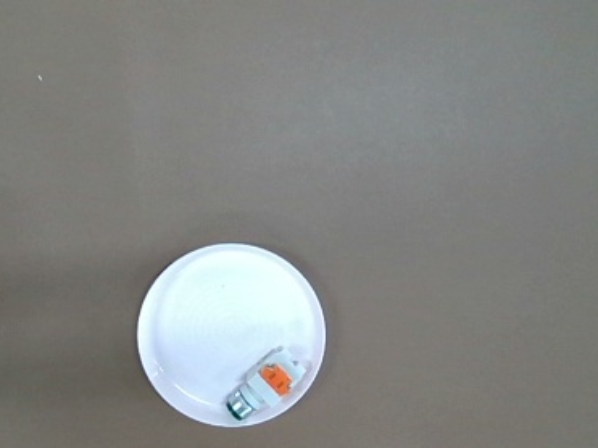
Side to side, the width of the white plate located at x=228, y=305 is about 0.185 meters.
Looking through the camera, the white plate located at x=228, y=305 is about 0.621 meters away.
